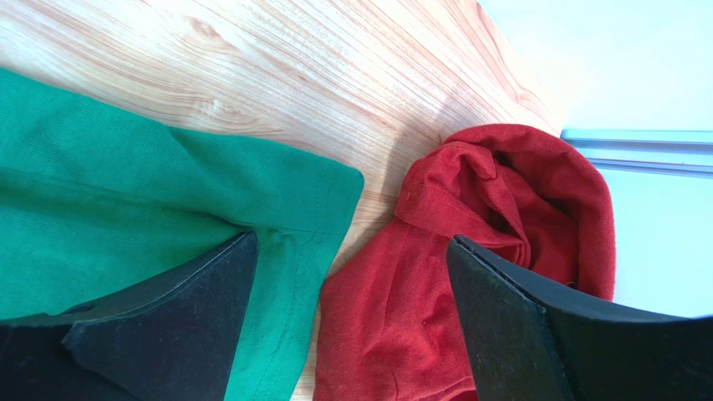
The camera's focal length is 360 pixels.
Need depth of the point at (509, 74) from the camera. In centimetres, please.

Around 25.4 cm.

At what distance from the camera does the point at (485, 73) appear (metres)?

Around 0.237 m.

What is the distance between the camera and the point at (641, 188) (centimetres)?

Around 32.0 cm.

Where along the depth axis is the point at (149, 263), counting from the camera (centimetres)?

Around 12.7 cm.

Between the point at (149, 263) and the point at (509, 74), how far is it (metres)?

Around 0.250 m.

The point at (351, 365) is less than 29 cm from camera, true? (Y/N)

Y.

